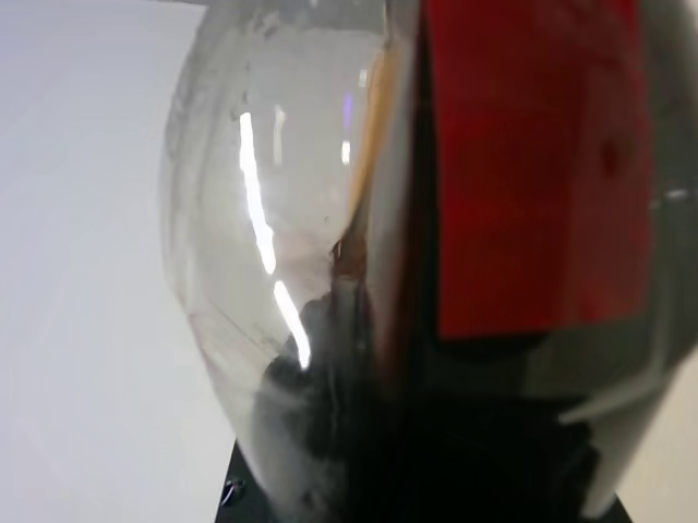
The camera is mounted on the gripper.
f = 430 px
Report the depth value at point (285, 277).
It's roughly 8.6in from the lens.

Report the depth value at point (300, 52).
It's roughly 9.8in from the lens.

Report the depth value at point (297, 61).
It's roughly 9.9in from the lens.

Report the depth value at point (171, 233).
It's roughly 8.8in from the lens.

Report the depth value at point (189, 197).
It's roughly 8.9in from the lens.

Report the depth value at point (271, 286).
It's roughly 8.6in from the lens.

